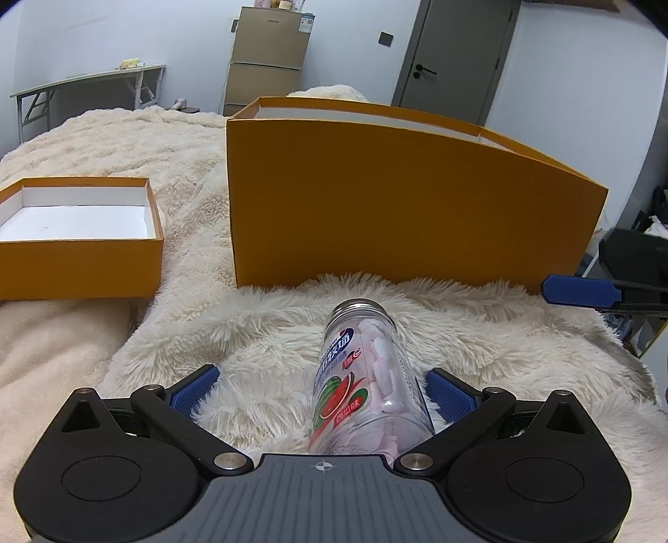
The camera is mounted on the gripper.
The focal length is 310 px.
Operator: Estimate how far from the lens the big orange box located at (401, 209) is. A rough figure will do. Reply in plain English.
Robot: Roughly 0.17 metres from the viewpoint.
